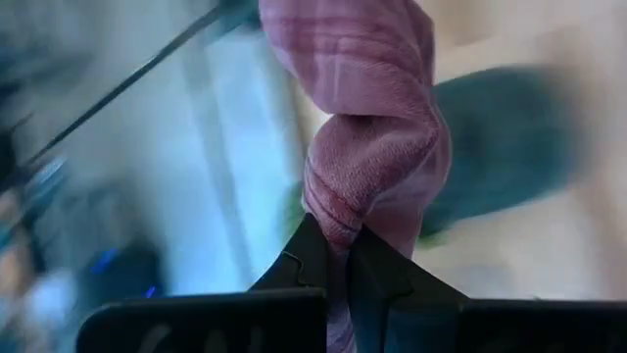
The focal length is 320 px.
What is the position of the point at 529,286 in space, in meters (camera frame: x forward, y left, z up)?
(0.380, -0.258, -0.130)

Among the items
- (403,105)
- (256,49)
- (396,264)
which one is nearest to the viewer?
(396,264)

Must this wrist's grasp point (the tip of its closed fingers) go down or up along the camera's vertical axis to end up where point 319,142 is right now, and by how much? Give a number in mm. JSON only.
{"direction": "up", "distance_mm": 30}

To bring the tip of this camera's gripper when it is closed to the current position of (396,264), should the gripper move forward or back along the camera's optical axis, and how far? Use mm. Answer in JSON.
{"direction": "back", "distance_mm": 38}

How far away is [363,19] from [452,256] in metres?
0.398

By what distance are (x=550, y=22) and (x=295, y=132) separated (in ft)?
1.181

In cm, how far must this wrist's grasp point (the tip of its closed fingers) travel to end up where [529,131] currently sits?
32.0

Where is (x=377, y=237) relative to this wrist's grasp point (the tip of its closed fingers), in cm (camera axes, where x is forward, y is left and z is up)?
(-2.3, -0.7, 0.3)

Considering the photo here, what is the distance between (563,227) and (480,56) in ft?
0.704

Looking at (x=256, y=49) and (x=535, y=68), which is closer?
(x=535, y=68)

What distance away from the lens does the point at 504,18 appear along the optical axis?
0.345 metres

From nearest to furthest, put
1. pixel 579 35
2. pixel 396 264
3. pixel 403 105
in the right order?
1. pixel 396 264
2. pixel 403 105
3. pixel 579 35

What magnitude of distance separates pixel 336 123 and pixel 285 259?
0.048m

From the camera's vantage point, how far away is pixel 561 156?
33.8 cm

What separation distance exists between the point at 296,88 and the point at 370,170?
0.462 meters

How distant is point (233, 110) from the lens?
0.649 meters

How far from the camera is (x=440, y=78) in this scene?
392 millimetres

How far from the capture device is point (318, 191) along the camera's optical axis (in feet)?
0.305

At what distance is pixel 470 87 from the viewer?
14.10 inches

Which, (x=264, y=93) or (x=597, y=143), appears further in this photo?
(x=264, y=93)

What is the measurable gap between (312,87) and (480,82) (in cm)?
32.3

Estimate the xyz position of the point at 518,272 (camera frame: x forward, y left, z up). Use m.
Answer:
(0.384, -0.248, -0.113)

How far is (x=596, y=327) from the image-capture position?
0.118 feet

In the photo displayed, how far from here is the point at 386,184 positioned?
0.295 ft

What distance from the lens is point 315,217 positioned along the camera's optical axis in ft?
0.312

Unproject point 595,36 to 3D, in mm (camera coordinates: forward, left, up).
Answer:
(306, -272, 139)
